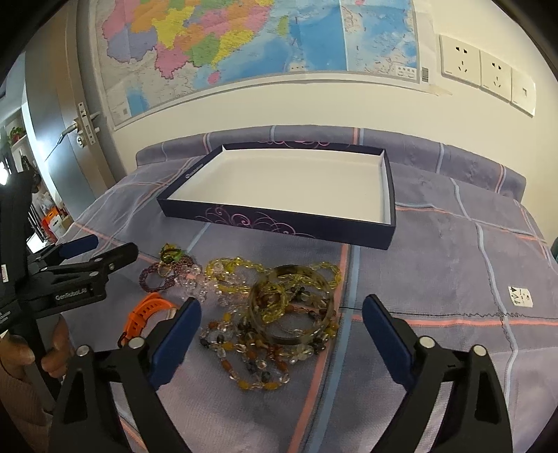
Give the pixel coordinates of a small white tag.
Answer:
[520,296]

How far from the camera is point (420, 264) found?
0.168m

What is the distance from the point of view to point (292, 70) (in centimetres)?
30.4

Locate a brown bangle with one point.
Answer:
(296, 307)

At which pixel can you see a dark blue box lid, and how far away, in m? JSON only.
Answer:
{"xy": [279, 219], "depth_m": 0.208}

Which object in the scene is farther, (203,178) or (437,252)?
(203,178)

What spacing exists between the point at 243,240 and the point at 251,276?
4.9 centimetres

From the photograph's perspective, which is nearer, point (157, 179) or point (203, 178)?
point (203, 178)

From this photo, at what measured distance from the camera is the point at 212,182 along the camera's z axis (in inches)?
12.74

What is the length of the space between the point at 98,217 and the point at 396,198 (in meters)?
0.535

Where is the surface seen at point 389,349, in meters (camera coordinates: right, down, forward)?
(0.045, 0.045, 0.072)

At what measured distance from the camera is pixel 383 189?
254 mm

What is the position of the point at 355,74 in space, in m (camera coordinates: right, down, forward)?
(0.133, -0.293, 0.274)

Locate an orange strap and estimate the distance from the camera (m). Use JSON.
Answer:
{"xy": [146, 313], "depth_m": 0.162}

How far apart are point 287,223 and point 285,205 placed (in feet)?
0.171

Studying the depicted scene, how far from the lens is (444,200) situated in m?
0.225

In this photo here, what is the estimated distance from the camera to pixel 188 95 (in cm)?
39.1

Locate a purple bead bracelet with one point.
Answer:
(157, 278)

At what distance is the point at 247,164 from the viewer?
1.148ft

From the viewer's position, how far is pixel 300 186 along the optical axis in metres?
0.278

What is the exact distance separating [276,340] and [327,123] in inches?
15.10

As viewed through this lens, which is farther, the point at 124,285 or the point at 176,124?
the point at 176,124
